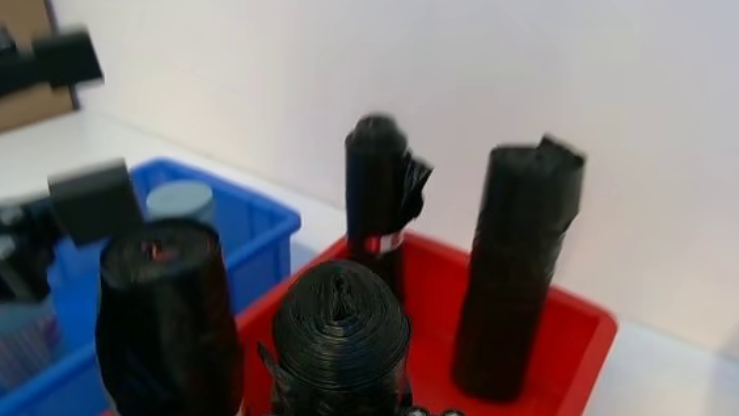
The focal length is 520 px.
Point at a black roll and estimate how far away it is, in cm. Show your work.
Position in the image: (532, 187)
Endpoints: (470, 258), (552, 274)
Apparent size = √((552 - 470)² + (274 - 258)²) = 84 px
Actual size ≈ 4.4 cm
Depth = focal length · actual size / apparent size = 520 · 4.4 / 84 = 27.2 cm
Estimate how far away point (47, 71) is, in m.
0.173
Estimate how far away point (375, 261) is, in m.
0.332
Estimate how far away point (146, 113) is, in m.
0.698
